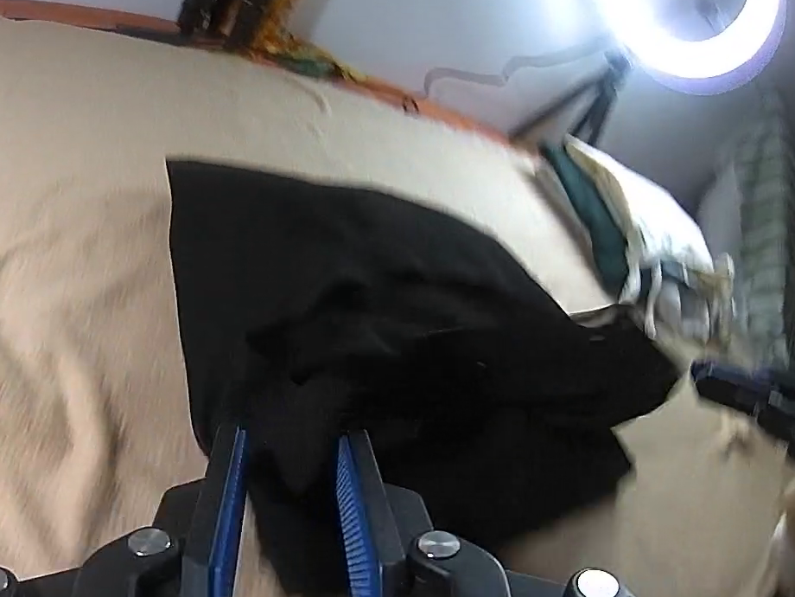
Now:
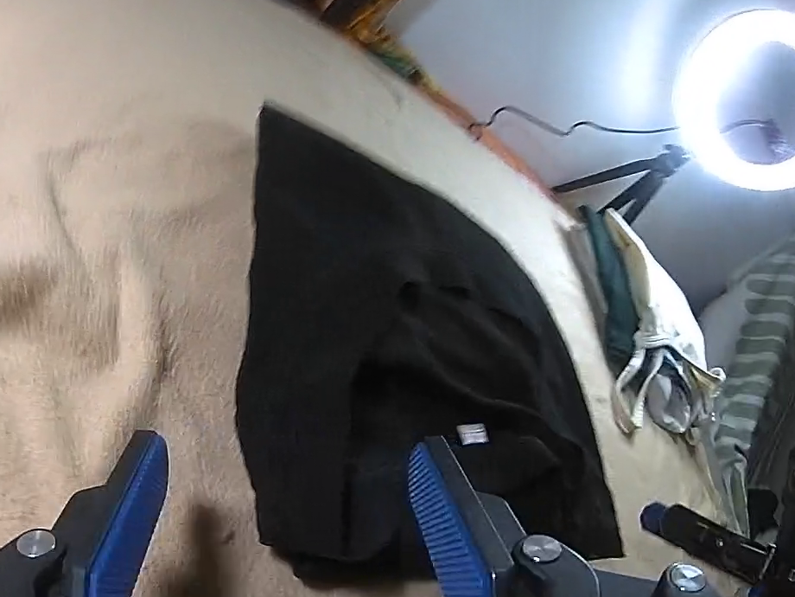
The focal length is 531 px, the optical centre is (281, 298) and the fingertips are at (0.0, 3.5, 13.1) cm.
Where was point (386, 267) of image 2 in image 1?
[321, 282]
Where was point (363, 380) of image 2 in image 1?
[320, 397]
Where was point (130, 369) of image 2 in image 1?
[86, 453]
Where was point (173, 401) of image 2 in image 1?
[133, 471]
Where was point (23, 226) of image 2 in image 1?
out of view
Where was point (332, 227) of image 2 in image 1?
[255, 258]
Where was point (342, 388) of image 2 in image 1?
[297, 411]
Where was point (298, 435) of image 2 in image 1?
[258, 470]
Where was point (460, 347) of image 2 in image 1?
[422, 334]
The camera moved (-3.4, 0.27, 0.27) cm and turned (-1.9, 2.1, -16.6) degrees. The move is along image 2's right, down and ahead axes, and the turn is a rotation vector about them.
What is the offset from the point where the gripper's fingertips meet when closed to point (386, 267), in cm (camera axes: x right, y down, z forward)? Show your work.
Same point in image 1: (321, 282)
Lens distortion: small
Corrected for the turn = (321, 282) rotated by (1.9, -2.1, 16.6) degrees = (307, 274)
Shift in x = 307 - 386 = -79 px
Pixels from centre = 307 - 281 = 26 px
Depth = (focal length * move right - pixels from centre * move ahead) / shift = (531 * (-3.4) - 26 * 0.27) / (-79) = (-1805.4 - 7.02) / (-79) = -1812.42 / (-79) = 22.9 cm
Right of the camera = (x - centre x) * depth / focal length = (386 - 281) * 22.9 / 531 = 4.5 cm
Down from the camera = (y - centre y) * depth / focal length = (267 - 298) * 22.9 / 531 = -1.3 cm
From the fingertips = (right, down, depth) - fingertips = (4.5, -1.3, 22.9) - (0.0, 3.5, 13.1) = (4.5, -4.8, 9.8) cm
Between the fingers? no
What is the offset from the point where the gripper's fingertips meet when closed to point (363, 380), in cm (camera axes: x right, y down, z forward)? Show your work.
Same point in image 1: (320, 397)
Lens distortion: small
Corrected for the turn = (320, 397) rotated by (1.9, -2.1, 16.6) degrees = (273, 383)
Shift in x = 273 - 363 = -90 px
Pixels from centre = 273 - 281 = -8 px
Depth = (focal length * move right - pixels from centre * move ahead) / shift = (531 * (-3.4) - (-8) * 0.27) / (-90) = (-1805.4 - (-2.16)) / (-90) = -1803.24 / (-90) = 20.0 cm
Right of the camera = (x - centre x) * depth / focal length = (363 - 281) * 20.0 / 531 = 3.1 cm
Down from the camera = (y - centre y) * depth / focal length = (380 - 298) * 20.0 / 531 = 3.1 cm
From the fingertips = (right, down, depth) - fingertips = (3.1, 3.1, 20.0) - (0.0, 3.5, 13.1) = (3.1, -0.4, 6.9) cm
Between the fingers? no
